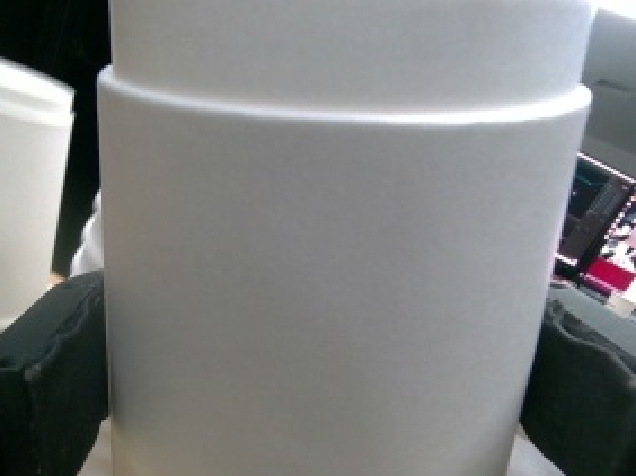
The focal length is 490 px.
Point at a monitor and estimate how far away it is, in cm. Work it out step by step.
Location: (603, 186)
Endpoints: (581, 272), (608, 165)
Apparent size = √((608 − 581)² + (272 − 165)²) = 110 px
Actual size ≈ 37.5 cm
Depth = focal length × actual size ÷ apparent size = 490 × 37.5 ÷ 110 = 167.0 cm
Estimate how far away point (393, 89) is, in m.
0.04
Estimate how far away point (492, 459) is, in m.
0.07
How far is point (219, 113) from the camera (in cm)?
4.8
